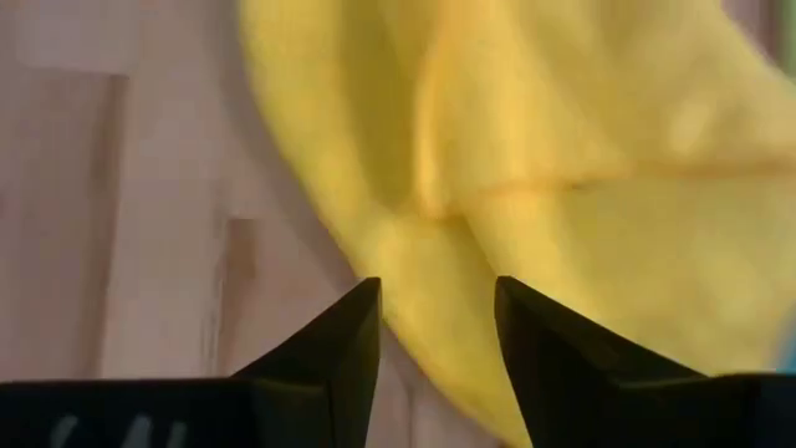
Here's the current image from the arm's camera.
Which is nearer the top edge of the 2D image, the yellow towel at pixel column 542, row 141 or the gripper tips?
the yellow towel at pixel column 542, row 141

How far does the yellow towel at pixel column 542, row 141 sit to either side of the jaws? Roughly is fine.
5 centimetres right

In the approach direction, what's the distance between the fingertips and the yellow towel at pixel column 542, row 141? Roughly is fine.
about 8 centimetres

